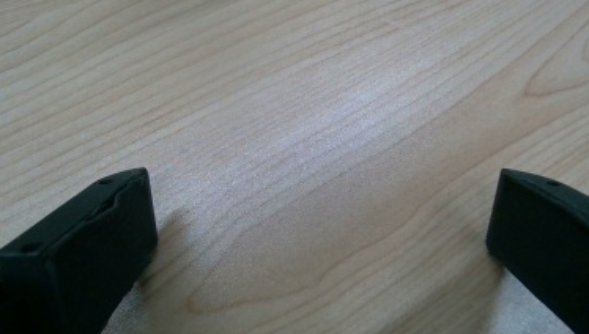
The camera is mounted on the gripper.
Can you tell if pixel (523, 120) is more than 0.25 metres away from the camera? No
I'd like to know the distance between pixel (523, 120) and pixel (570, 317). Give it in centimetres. 7.1 centimetres
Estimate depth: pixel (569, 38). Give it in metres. 0.134 metres
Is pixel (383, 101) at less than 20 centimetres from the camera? Yes
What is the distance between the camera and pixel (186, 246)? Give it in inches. 3.8 inches
